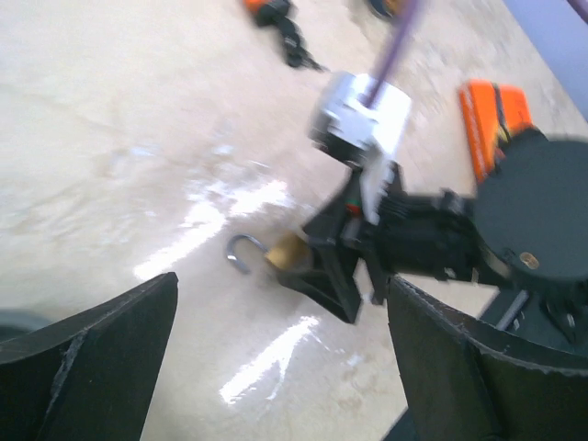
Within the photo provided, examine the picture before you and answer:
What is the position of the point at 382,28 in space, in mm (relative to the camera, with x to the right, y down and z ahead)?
(107, -253, 460)

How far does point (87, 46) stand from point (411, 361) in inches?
14.46

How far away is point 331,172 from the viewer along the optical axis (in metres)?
0.382

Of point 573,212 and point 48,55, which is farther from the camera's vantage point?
point 48,55

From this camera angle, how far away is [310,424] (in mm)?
314

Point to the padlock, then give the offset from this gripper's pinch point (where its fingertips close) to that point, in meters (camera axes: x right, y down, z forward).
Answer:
(289, 251), offset (-0.001, 0.002, 0.193)

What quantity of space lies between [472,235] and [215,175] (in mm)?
226

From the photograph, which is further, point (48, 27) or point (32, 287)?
point (48, 27)

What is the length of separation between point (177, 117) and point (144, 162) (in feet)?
0.179

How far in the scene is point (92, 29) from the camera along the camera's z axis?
32.4 cm

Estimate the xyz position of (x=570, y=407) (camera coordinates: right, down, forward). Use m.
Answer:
(0.038, 0.026, 0.050)

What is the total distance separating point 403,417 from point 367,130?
0.298 meters

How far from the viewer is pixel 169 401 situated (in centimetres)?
27.9

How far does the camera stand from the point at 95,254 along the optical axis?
11.17 inches

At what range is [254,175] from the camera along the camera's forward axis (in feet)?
1.143

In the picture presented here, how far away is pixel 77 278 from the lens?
27.5 cm

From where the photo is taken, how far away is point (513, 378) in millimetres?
61

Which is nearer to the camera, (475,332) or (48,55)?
(475,332)
